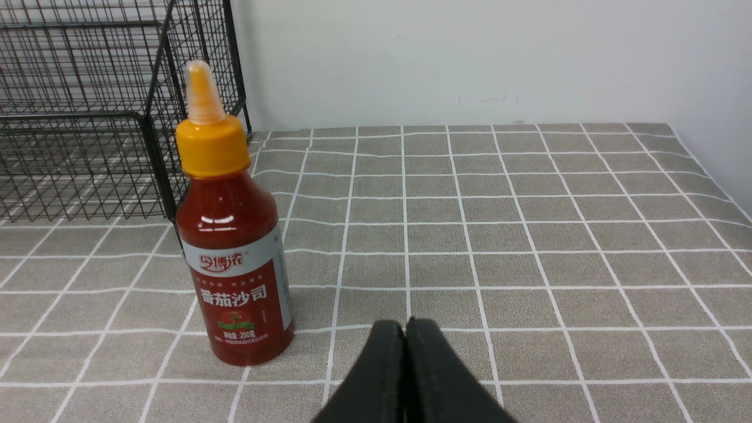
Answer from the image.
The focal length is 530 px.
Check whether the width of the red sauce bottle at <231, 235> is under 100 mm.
Yes
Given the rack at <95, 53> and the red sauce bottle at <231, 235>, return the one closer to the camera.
red sauce bottle
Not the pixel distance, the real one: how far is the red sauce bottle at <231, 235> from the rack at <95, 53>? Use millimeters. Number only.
391
